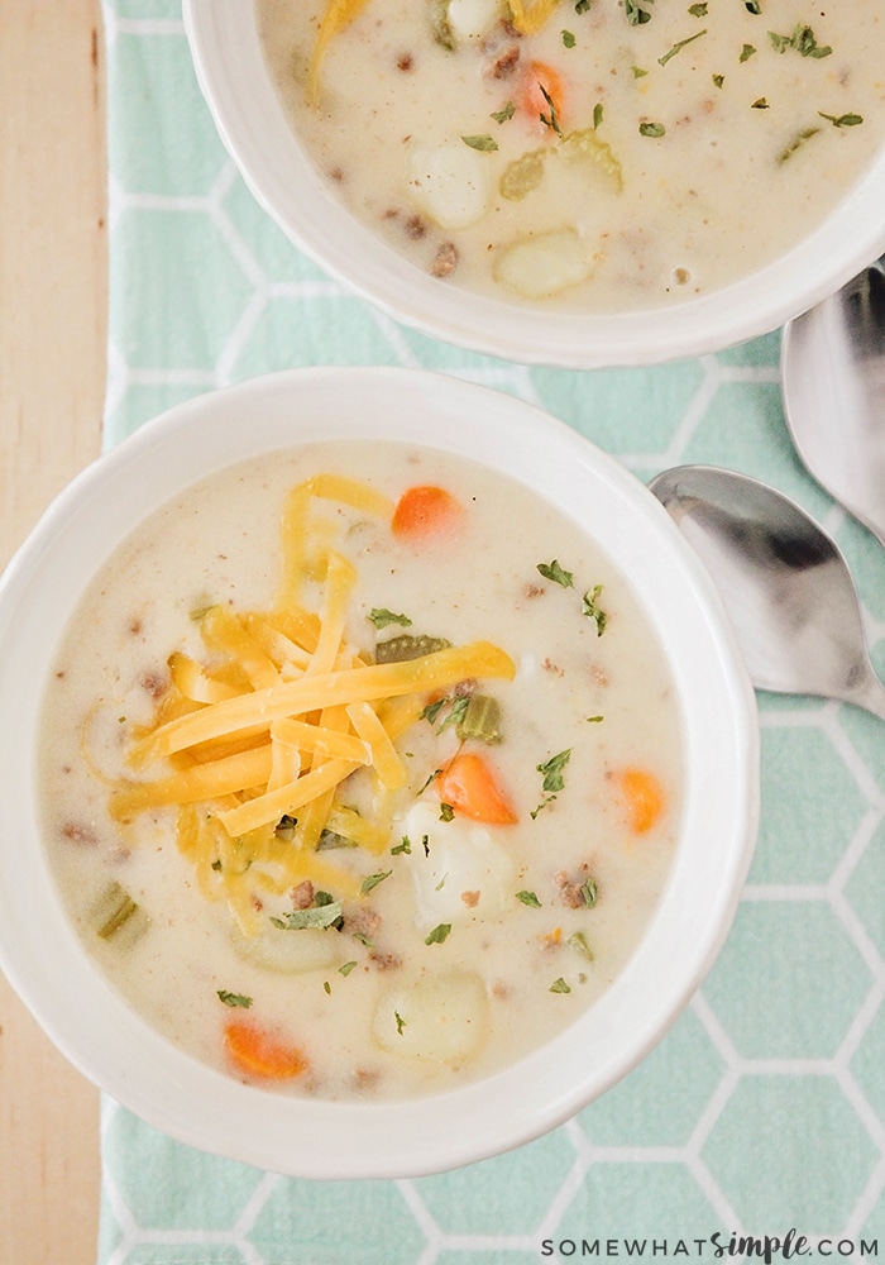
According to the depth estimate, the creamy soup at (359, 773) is 34.0 centimeters from the camera.
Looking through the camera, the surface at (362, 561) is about 34.3 centimeters away.
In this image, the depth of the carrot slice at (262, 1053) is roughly 34.9 centimeters.
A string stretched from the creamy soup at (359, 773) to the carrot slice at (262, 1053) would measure 5.6 centimeters.
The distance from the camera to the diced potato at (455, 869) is 33.9 centimeters.
